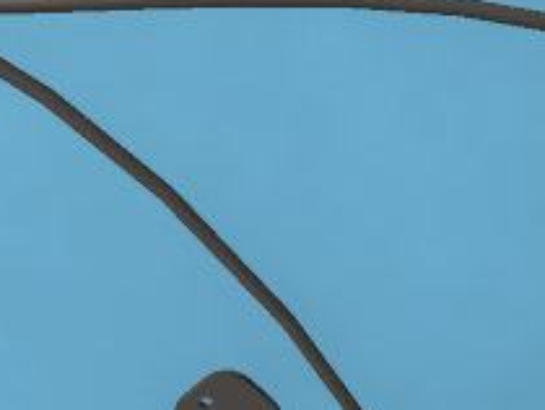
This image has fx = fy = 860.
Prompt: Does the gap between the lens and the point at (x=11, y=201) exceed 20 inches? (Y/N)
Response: N

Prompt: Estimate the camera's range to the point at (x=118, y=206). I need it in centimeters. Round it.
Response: roughly 22 centimeters

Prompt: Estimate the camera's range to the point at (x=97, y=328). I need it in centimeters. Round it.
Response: roughly 24 centimeters

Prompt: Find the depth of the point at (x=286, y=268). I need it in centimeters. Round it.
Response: roughly 23 centimeters

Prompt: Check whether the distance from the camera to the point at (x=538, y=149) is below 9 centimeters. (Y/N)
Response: N

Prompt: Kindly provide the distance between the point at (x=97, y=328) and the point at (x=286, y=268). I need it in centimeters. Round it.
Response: roughly 5 centimeters

